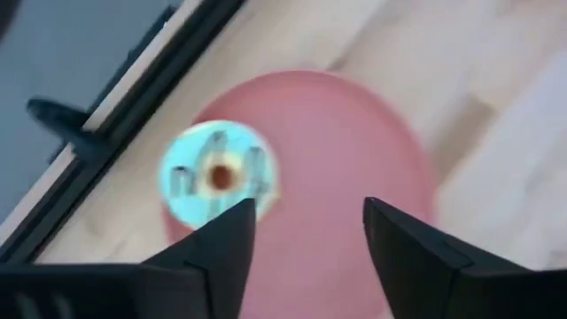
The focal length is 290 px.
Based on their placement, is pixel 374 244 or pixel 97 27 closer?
pixel 374 244

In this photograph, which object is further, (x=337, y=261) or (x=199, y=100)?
(x=199, y=100)

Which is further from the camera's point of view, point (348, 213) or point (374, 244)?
point (348, 213)

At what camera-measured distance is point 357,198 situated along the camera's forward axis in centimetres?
22.7

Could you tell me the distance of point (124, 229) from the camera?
0.810ft

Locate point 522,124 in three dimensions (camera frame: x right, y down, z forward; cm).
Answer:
(18.6, -3.0, 22.4)

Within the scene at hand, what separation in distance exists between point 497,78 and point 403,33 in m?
0.083

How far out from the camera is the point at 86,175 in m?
0.235

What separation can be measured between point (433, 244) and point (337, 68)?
0.196 m

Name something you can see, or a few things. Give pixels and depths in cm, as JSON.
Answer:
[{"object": "teal-iced donut", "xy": [217, 173], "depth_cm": 20.4}, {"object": "pink plate", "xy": [355, 159], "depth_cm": 22.7}]

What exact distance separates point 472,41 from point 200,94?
9.02 inches

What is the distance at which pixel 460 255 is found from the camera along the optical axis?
6.3cm

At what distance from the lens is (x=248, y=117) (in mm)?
223

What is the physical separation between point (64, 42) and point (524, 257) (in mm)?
449

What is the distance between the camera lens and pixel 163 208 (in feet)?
0.728

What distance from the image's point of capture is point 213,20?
23.9 cm

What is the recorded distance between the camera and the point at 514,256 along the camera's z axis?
0.219 meters

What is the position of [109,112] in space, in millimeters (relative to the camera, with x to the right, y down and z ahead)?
(-149, -43, 240)
